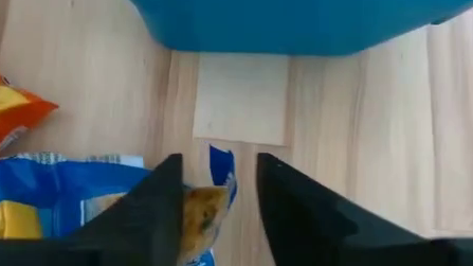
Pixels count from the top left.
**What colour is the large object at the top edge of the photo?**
Teal blue

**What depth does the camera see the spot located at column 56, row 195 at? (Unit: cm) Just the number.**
11.1

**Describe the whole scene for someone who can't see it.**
A robot gripper with two dark, blurry fingers reaches over a light wood-grain surface. Shiny, colourful packets lie on the left and between the fingers, and part of a smooth blue object shows at the top. A pale square patch sits on the surface near the middle.

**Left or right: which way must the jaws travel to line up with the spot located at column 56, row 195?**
left

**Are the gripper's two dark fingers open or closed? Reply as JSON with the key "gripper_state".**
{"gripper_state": "open"}

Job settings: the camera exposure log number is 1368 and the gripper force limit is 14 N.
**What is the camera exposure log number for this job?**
The camera exposure log number is 1368.

